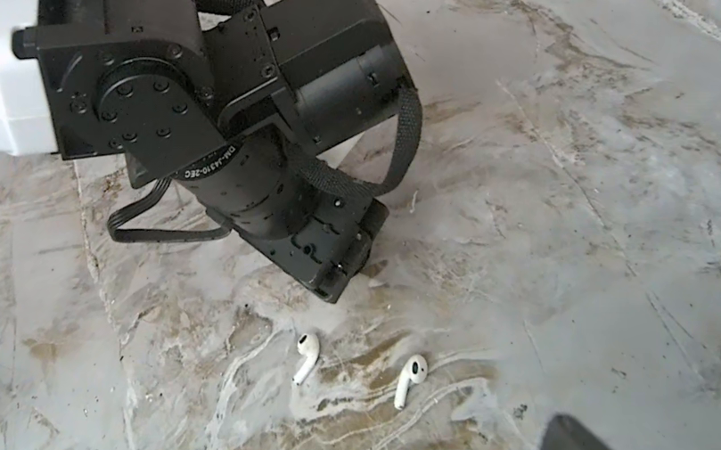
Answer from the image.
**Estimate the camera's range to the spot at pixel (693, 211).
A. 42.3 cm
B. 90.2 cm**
A. 42.3 cm

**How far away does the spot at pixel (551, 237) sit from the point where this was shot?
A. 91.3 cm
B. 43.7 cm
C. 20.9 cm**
B. 43.7 cm

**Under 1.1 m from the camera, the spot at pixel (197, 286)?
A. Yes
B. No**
A. Yes

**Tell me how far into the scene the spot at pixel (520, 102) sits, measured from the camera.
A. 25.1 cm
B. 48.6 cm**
B. 48.6 cm

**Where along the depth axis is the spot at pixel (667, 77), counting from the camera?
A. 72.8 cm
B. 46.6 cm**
B. 46.6 cm

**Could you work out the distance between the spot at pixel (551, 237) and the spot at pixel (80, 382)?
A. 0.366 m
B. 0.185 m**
A. 0.366 m

